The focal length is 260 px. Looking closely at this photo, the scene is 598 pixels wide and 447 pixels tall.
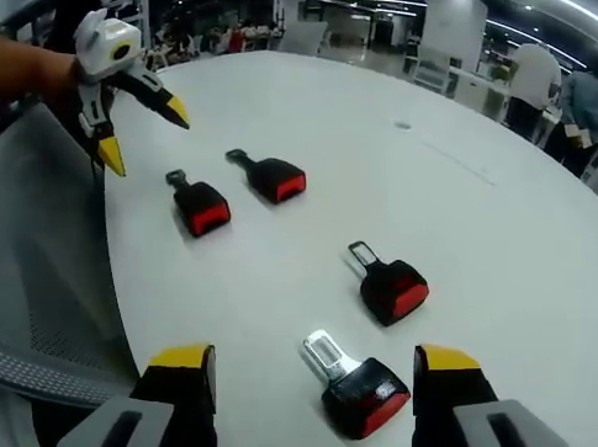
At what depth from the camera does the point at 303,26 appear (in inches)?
55.78

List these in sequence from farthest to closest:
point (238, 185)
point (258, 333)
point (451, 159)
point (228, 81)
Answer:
1. point (228, 81)
2. point (451, 159)
3. point (238, 185)
4. point (258, 333)

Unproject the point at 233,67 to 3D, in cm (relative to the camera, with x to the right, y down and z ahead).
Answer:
(-31.2, -75.1, 105.9)

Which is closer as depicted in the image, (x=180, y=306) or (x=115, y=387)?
(x=115, y=387)

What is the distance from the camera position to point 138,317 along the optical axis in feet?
0.644

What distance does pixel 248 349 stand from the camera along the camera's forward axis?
0.187 metres

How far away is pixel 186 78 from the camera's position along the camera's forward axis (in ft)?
3.071

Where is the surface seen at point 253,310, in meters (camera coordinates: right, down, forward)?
(-0.040, 0.075, 0.215)

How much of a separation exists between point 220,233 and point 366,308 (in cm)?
17.5

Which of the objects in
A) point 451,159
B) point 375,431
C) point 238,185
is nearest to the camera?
point 375,431

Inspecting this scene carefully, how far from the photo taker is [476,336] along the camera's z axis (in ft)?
0.636

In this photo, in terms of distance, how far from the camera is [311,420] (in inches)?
5.76

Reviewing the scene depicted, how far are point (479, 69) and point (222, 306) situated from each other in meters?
4.272

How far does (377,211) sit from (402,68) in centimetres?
446.2

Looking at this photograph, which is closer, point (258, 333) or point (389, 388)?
point (389, 388)

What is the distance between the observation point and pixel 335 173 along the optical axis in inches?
15.57

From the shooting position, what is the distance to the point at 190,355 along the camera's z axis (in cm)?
8.7

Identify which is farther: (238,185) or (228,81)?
(228,81)

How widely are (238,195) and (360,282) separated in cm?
19.4

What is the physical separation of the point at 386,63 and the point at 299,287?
189.37 inches

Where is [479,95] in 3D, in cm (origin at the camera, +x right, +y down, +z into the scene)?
(236.8, -175.7, 255.4)

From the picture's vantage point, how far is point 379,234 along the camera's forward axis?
29.5 cm

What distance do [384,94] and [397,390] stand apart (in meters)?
0.864
